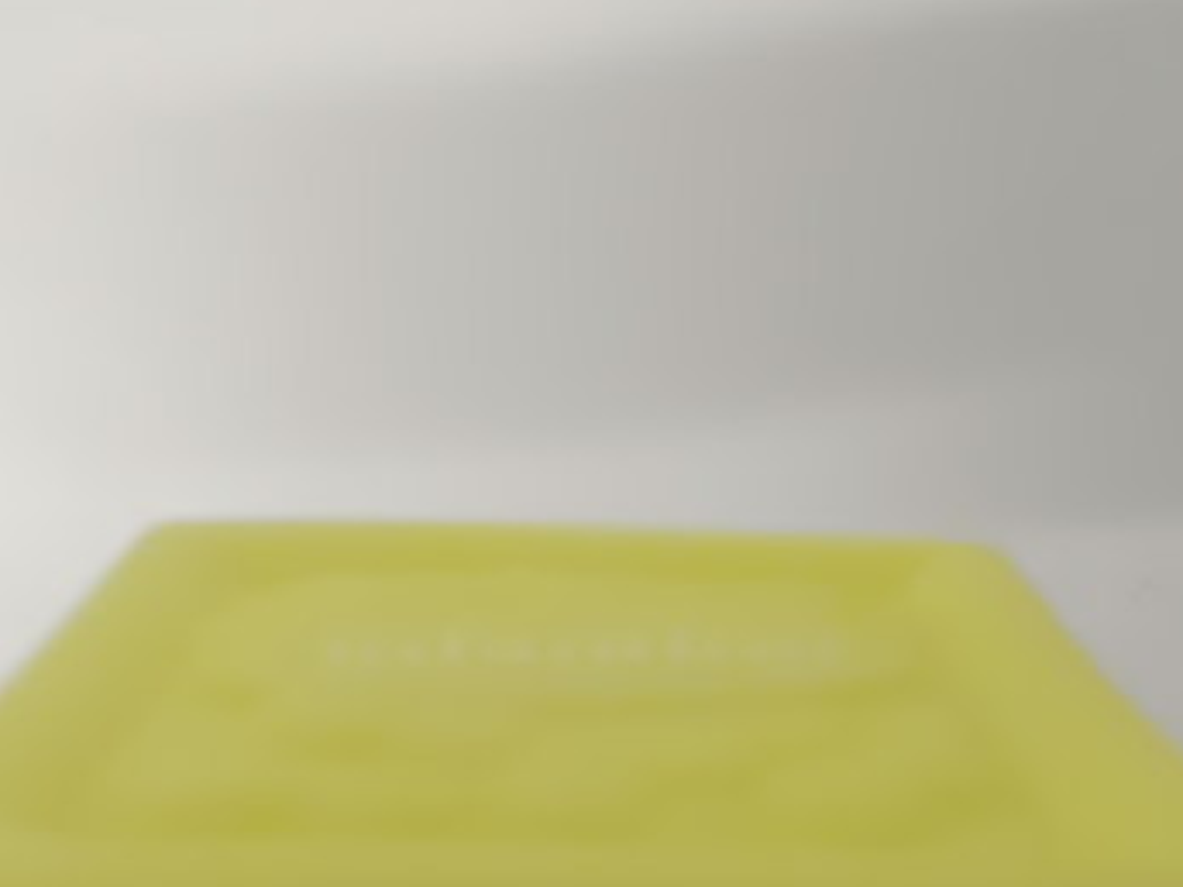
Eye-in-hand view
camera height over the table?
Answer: 231mm
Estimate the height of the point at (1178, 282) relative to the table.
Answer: 0mm
